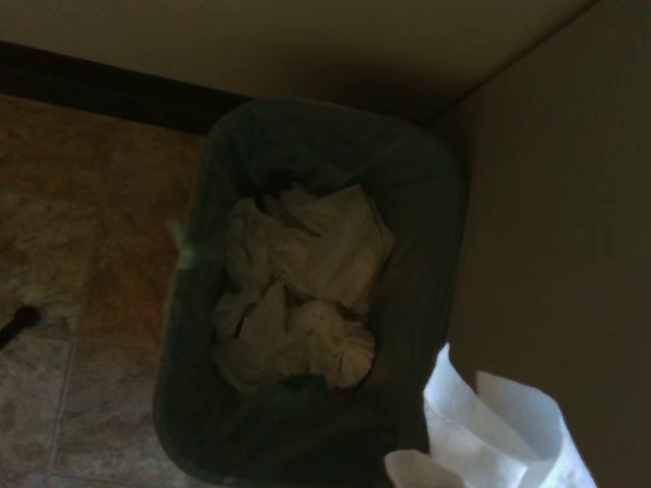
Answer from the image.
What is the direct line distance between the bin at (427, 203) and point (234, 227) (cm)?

23.1 centimeters

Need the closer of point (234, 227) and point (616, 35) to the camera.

point (616, 35)

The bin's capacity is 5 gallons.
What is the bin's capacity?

The bin's capacity is 5 gallons.

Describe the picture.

A dim view from above shows a lined bin holding crumpled paper in a corner on a tiled floor, with a bright white piece of paper or tissue in the foreground.

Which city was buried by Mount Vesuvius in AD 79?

The Roman city of Pompeii was buried by the eruption.

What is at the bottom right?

It is a crumpled piece of white paper or tissue.

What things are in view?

A lined bin, crumpled white paper, a tiled floor, walls and a dark baseboard are in view.

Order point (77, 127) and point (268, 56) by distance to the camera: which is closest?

point (268, 56)

